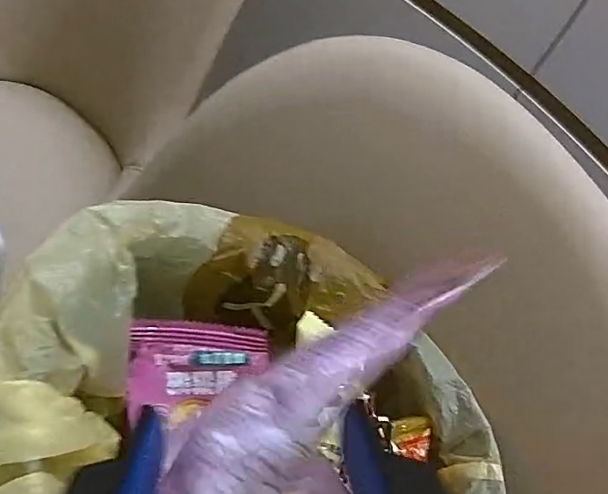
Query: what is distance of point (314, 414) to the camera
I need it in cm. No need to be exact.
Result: ~11 cm
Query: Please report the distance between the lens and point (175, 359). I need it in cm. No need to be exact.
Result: ~21 cm
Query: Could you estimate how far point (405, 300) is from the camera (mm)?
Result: ~132 mm
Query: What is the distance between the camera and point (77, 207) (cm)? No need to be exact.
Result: ~66 cm
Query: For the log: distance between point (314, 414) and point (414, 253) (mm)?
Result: ~179 mm
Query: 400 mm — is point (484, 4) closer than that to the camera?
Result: nope
